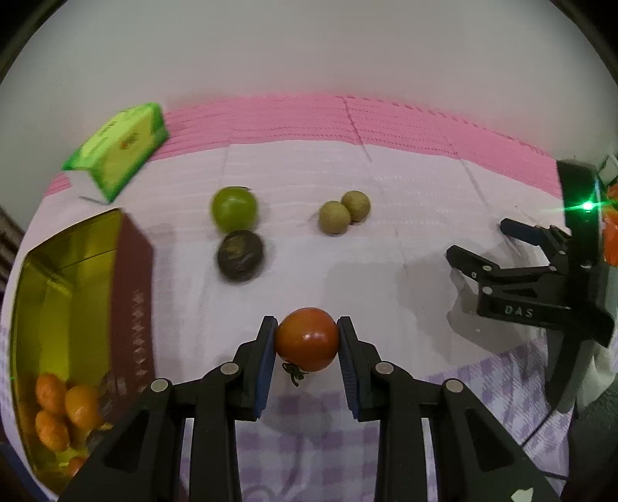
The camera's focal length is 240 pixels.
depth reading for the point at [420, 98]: 30.9 centimeters
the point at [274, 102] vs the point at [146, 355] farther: the point at [274, 102]
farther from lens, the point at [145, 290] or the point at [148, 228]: the point at [148, 228]
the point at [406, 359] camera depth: 14.2 centimeters
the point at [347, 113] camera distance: 29.0 centimeters
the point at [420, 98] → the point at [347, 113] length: 15.9 centimeters
